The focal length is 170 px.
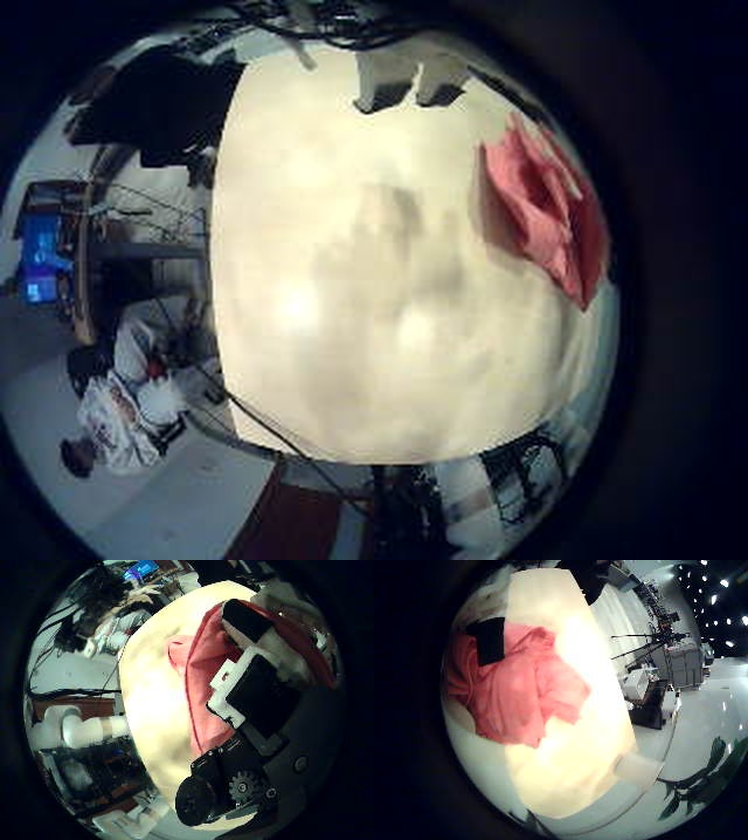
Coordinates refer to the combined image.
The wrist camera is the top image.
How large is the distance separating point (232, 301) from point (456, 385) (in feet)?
1.00

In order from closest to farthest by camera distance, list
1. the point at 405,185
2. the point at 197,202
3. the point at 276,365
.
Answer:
the point at 405,185 → the point at 276,365 → the point at 197,202

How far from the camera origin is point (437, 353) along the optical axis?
16.2 cm

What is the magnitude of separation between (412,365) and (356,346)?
69 mm

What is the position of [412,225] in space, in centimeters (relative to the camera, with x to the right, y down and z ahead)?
(10.7, -8.6, 14.7)

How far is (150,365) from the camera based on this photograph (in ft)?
2.15

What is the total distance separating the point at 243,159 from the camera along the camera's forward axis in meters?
0.18

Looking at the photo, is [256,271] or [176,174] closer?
[256,271]

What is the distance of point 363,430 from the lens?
20.2cm

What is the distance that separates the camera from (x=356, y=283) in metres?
0.17

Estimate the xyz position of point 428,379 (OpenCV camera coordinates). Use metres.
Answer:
(0.143, 0.080, 0.169)

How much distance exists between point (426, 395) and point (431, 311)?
0.345 ft

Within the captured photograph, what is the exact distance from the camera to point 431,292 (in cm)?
15.4

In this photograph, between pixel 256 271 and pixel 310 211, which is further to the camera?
pixel 256 271

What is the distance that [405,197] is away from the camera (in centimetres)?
14.2

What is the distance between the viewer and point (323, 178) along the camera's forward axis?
16.0cm

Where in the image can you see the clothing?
(550,211)

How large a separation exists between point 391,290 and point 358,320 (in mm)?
46
